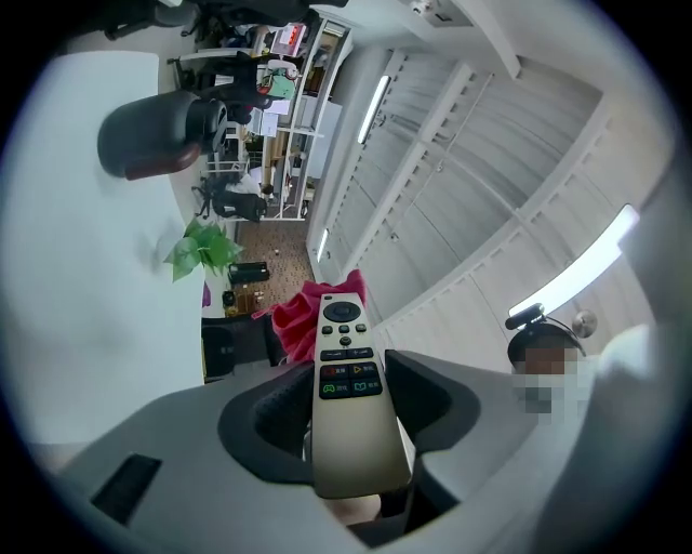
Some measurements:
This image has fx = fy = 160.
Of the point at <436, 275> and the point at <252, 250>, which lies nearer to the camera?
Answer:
The point at <436, 275>.
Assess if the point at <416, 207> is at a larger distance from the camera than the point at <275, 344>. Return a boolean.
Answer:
True
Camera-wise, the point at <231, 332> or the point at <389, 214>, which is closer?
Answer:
The point at <231, 332>.
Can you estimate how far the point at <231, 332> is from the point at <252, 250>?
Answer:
About 4.28 m.
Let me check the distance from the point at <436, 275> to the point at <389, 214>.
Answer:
About 1.22 m.
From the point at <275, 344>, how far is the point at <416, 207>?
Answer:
About 2.27 m.
